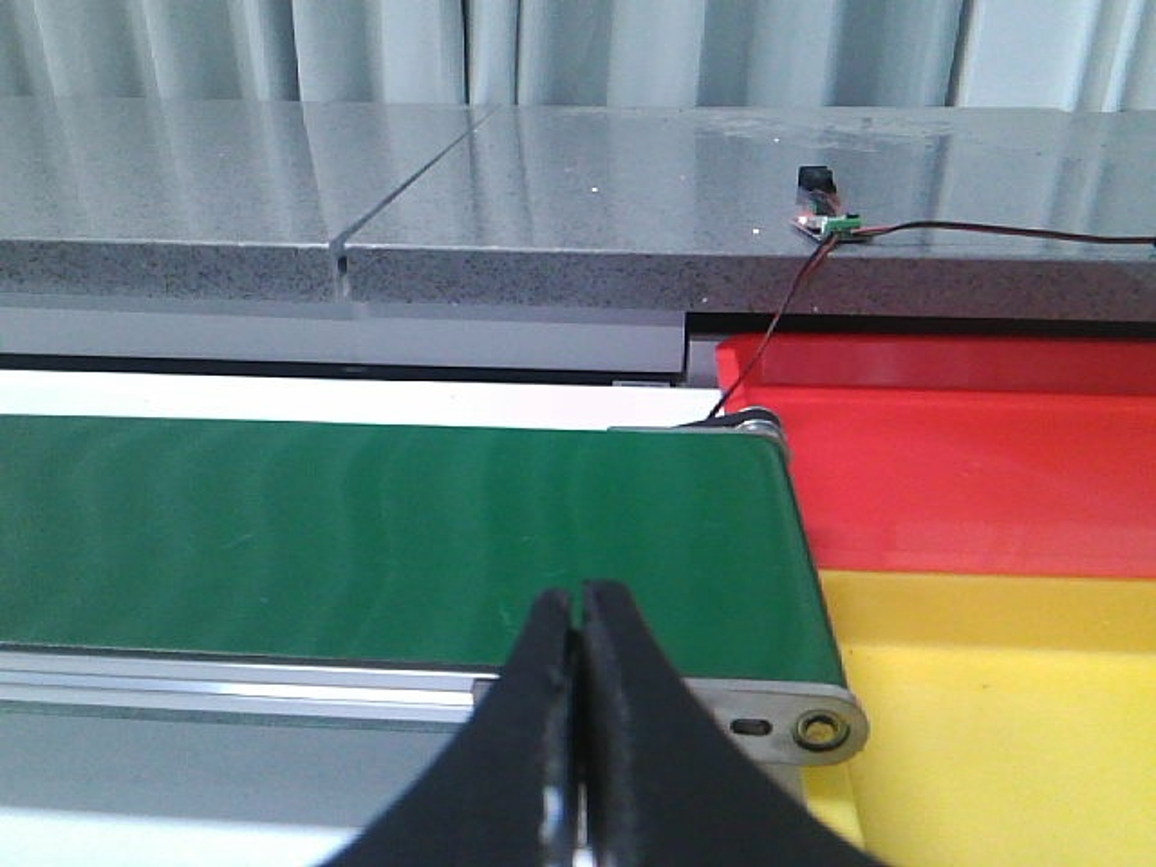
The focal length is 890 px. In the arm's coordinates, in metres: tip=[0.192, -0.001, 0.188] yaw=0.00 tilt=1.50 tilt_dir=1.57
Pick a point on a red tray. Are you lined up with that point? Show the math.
Red tray: at (976, 481)
Going straight down, the gripper lands: below the picture
Offset right in the picture: about 0.209 m
Offset up in the picture: about 0.336 m
Picture right, in the arm's axes = (cos(yaw), sin(yaw)) = (cos(0.00), sin(0.00)) = (1.000, 0.000)
Picture up, in the arm's axes = (-sin(yaw), cos(yaw)) = (0.000, 1.000)
Move = offset right * picture right + offset up * picture up = 0.209 * (1.000, 0.000) + 0.336 * (0.000, 1.000) = (0.209, 0.336) m
Goal = tip + move = (0.192, -0.001) + (0.209, 0.336) = (0.401, 0.335) m
Length of the move = sqrt(0.209^2 + 0.336^2) = 0.396 m
Lined up (within 0.02 m)? 0.396 >= 0.02, so no
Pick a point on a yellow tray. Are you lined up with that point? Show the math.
Yellow tray: at (1012, 723)
Going straight down, the gripper lands: below the picture
Offset right in the picture: about 0.153 m
Offset up in the picture: about 0.162 m
Picture right, in the arm's axes = (cos(yaw), sin(yaw)) = (cos(0.00), sin(0.00)) = (1.000, 0.000)
Picture up, in the arm's axes = (-sin(yaw), cos(yaw)) = (0.000, 1.000)
Move = offset right * picture right + offset up * picture up = 0.153 * (1.000, 0.000) + 0.162 * (0.000, 1.000) = (0.153, 0.162) m
Goal = tip + move = (0.192, -0.001) + (0.153, 0.162) = (0.345, 0.161) m
Length of the move = sqrt(0.153^2 + 0.162^2) = 0.223 m
Lined up (within 0.02 m)? 0.223 >= 0.02, so no
